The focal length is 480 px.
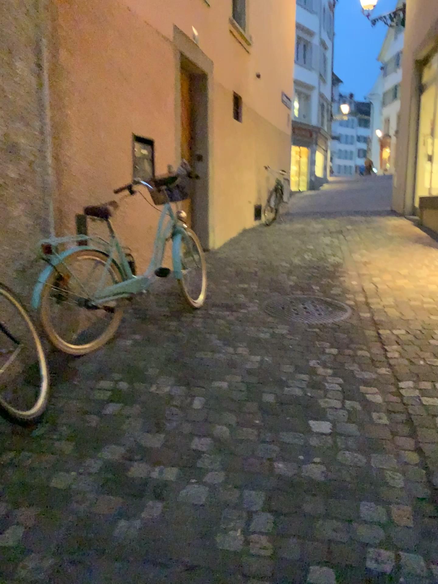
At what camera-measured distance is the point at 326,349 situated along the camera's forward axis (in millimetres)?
2949

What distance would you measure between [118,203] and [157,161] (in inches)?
37.5

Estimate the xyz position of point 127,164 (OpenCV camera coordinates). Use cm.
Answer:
(-76, -101, 403)

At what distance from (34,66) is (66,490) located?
222 cm

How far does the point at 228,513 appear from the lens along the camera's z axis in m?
1.64

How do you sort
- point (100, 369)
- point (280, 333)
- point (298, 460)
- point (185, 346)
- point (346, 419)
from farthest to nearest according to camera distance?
point (280, 333) > point (185, 346) > point (100, 369) > point (346, 419) > point (298, 460)

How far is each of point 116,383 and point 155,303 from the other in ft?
4.03

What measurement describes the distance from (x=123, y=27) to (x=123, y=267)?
1.98 metres

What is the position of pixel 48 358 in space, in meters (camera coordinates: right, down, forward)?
(-0.98, 0.42, 2.77)

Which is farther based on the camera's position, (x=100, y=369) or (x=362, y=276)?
(x=362, y=276)

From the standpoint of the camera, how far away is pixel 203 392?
7.94 feet

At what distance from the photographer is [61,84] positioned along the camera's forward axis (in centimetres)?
298

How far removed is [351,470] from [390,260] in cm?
352

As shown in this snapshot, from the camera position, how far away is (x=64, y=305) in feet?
10.0

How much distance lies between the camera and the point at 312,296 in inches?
154

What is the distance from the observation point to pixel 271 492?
5.70 ft

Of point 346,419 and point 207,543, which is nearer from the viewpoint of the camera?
point 207,543

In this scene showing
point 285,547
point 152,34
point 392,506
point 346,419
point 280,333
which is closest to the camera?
point 285,547

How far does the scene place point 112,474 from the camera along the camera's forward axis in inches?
72.2

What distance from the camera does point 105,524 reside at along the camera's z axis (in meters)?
1.60

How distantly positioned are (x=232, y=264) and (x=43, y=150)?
2431 millimetres

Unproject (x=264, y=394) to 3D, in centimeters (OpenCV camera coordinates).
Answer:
(23, 55, 241)

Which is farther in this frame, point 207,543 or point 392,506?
point 392,506
